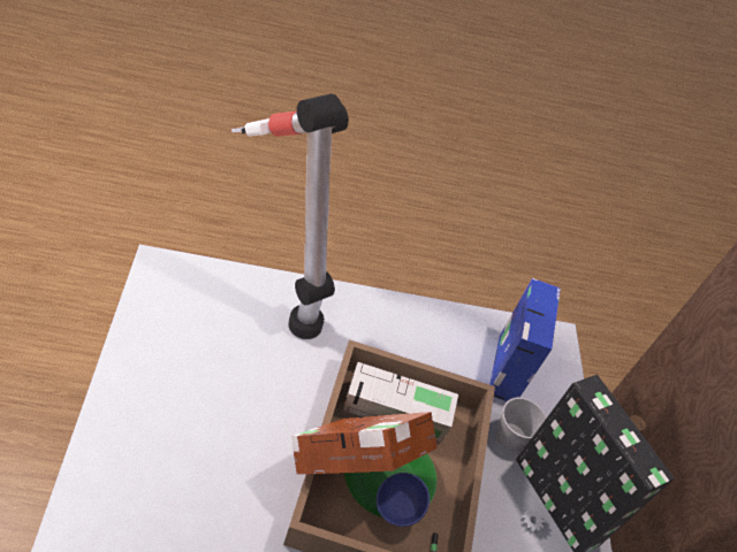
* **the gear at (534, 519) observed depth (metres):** 1.42
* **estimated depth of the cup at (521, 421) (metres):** 1.54
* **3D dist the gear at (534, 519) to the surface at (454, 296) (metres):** 1.39
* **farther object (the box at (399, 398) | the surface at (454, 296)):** surface at (454, 296)
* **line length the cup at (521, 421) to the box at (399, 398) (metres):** 0.27
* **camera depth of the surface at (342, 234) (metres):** 2.84
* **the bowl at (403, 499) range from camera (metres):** 1.37
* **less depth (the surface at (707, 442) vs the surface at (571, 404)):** surface at (571, 404)
